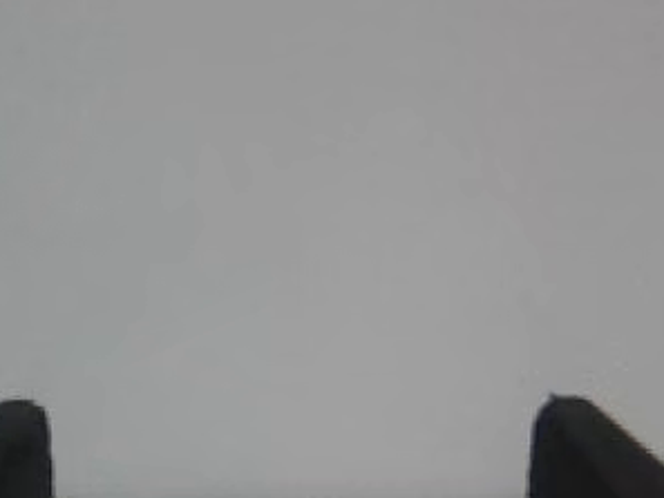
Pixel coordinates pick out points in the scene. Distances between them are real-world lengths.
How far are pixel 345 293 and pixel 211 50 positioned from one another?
0.528 feet

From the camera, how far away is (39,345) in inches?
24.52

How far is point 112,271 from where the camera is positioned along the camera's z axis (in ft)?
1.989

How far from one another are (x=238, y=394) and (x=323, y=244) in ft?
0.359

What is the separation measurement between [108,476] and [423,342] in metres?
0.208

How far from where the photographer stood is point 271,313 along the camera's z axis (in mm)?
628

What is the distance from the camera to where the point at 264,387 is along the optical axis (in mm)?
651

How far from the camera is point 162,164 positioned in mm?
581

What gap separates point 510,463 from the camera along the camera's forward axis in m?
0.694

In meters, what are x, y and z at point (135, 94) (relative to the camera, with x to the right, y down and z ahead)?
(-0.102, -0.080, 0.562)

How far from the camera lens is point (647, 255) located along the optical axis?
2.083ft

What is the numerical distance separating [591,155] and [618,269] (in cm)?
7.4

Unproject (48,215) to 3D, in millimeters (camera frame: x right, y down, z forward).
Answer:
(-154, -18, 587)

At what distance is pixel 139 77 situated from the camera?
0.558 meters

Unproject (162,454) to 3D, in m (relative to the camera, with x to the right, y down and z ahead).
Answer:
(-0.103, 0.124, 0.666)

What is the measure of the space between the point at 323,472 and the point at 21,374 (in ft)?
0.631

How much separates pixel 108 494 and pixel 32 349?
111mm

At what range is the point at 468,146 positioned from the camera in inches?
23.38
